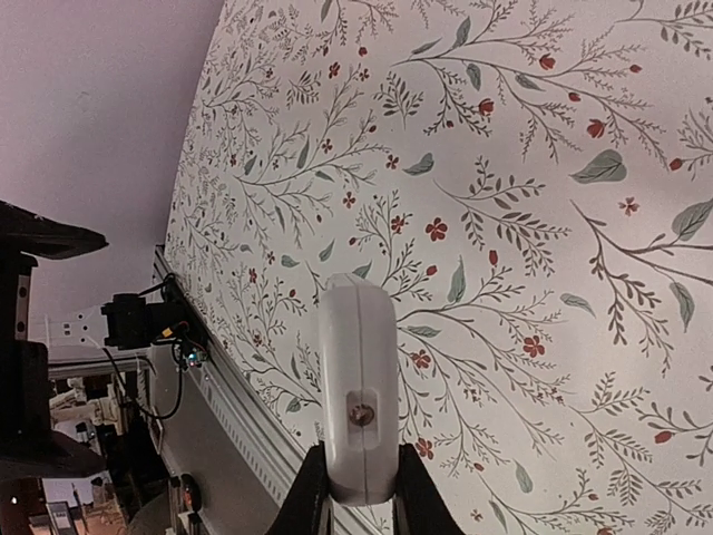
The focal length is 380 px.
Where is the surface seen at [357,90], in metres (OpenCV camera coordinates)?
(-0.001, -0.156, 0.318)

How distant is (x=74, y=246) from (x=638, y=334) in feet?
0.990

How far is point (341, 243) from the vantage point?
33.3 centimetres

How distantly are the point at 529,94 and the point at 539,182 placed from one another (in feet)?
0.194

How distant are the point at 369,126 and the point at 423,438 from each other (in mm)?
258

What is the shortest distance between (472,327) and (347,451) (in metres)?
0.191

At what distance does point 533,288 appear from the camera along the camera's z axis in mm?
216

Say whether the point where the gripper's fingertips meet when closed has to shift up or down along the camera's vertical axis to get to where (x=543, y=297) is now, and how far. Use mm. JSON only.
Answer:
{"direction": "up", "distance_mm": 33}

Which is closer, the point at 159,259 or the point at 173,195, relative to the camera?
the point at 173,195

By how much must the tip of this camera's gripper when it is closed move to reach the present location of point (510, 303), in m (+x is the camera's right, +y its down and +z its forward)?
(0.095, -0.028, 0.134)

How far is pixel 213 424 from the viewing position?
0.550 metres

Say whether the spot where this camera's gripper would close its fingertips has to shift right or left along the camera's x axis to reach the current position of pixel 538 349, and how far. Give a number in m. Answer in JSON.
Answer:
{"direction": "right", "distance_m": 0.110}

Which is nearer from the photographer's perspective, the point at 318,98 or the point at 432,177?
the point at 432,177

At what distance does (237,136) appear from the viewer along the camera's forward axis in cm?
47.3

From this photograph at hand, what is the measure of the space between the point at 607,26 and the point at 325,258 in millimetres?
294

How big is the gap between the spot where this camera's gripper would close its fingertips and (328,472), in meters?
0.023

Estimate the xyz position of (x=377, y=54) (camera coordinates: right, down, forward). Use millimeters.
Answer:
(16, -186, 300)

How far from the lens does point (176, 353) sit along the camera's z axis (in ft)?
2.021

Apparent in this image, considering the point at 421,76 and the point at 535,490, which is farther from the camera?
the point at 421,76

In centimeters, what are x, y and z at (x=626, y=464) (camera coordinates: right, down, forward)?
(16.0, 11.9, 16.7)

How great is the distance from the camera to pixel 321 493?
71 millimetres

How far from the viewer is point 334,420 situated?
72 millimetres

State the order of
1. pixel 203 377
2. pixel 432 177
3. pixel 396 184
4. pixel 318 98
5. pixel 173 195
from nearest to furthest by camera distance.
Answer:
pixel 432 177
pixel 396 184
pixel 318 98
pixel 203 377
pixel 173 195

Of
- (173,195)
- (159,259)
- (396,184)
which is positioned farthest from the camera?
(159,259)

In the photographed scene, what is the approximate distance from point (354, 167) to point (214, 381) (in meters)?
0.397

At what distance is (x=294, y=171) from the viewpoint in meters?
0.381

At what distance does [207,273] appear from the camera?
53.8cm
